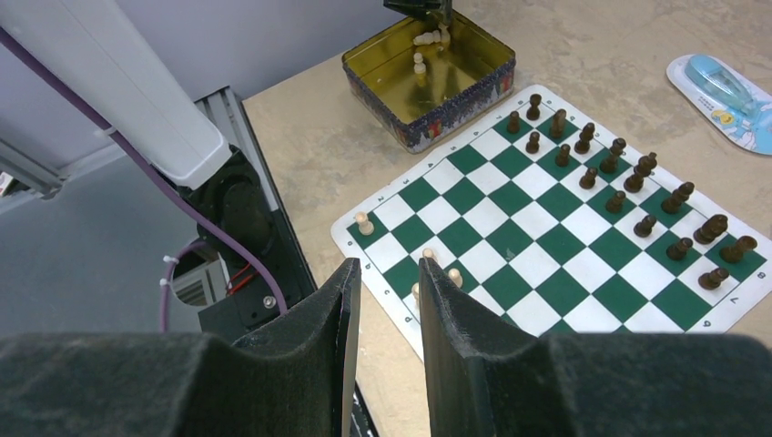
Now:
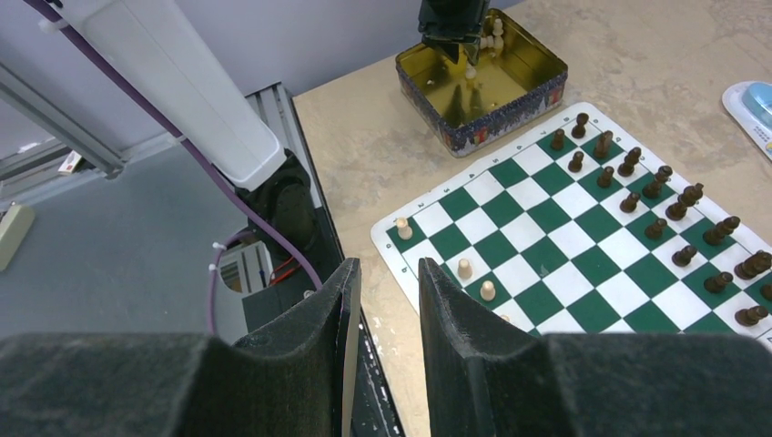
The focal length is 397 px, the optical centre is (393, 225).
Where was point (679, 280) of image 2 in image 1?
[643, 251]
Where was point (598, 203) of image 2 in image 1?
[558, 182]
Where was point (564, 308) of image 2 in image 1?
[533, 289]
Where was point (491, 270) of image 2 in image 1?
[456, 258]
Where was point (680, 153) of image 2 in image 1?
[632, 127]
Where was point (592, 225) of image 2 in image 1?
[553, 204]
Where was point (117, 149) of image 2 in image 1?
[53, 167]
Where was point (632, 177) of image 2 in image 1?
[588, 154]
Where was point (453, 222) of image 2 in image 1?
[415, 213]
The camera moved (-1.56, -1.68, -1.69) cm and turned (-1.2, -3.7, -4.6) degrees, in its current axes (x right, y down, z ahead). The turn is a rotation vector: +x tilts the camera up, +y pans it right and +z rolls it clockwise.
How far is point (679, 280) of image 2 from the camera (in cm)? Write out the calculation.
Same point in image 1: (643, 251)
Lens distortion: small
With the camera's turn undone = (643, 251) rotated by (1.2, 3.7, 4.6) degrees = (677, 265)
Disparity in y = 265 - 280 = -15 px
Pixels from centre = 265 - 225 = 40 px
Depth = (focal length * move down - pixels from centre * move ahead) / disparity = (397 * (-1.68) - 40 * (-1.69)) / (-15) = (-666.96 - (-67.6)) / (-15) = -599.36 / (-15) = 40.0 cm
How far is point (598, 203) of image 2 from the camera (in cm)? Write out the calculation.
Same point in image 1: (558, 182)
Lens distortion: small
With the camera's turn undone = (558, 182) rotated by (1.2, 3.7, 4.6) degrees = (593, 187)
Disparity in y = 187 - 203 = -16 px
Pixels from centre = 187 - 225 = -38 px
Depth = (focal length * move down - pixels from centre * move ahead) / disparity = (397 * (-1.68) - (-38) * (-1.69)) / (-16) = (-666.96 - 64.22) / (-16) = -731.18 / (-16) = 45.7 cm
